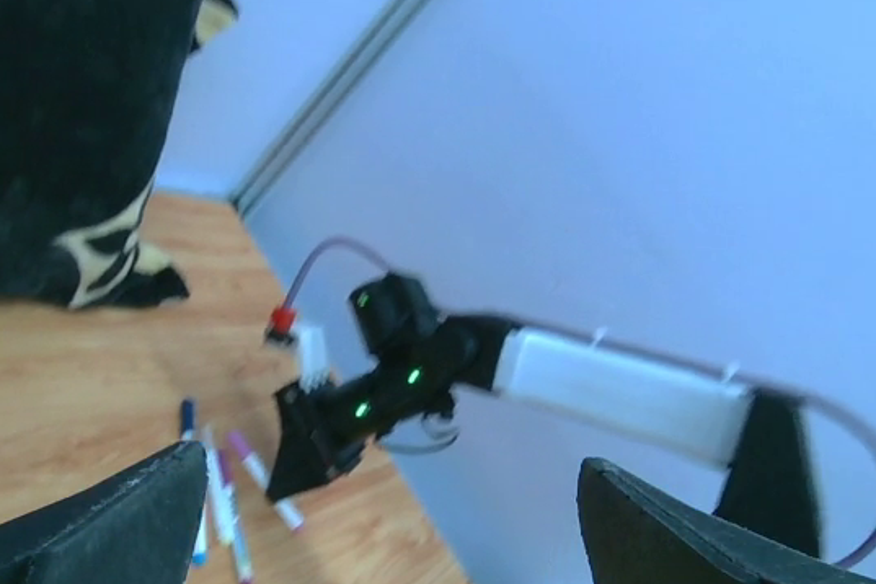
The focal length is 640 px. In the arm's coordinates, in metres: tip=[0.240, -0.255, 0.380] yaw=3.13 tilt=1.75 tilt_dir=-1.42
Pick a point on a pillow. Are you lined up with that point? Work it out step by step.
Pillow: pixel (17, 103)
Going straight down, the gripper lands: below the picture
Error right in the picture ≈ -0.190 m
Error up in the picture ≈ 0.322 m
Picture right, in the arm's axes = (cos(yaw), sin(yaw)) = (cos(3.13), sin(3.13)) = (-1.000, 0.012)
Picture up, in the arm's axes = (-sin(yaw), cos(yaw)) = (-0.012, -1.000)
Move = error right × picture right + error up × picture up = -0.190 × (-1.000, 0.012) + 0.322 × (-0.012, -1.000) = (0.186, -0.324) m
Target = tip + move = (0.240, -0.255) + (0.186, -0.324) = (0.426, -0.579) m
Distance to move = √(0.186² + (-0.324)²) = 0.374 m
Lined up (within 0.02 m)? 0.374 ≥ 0.02, so no
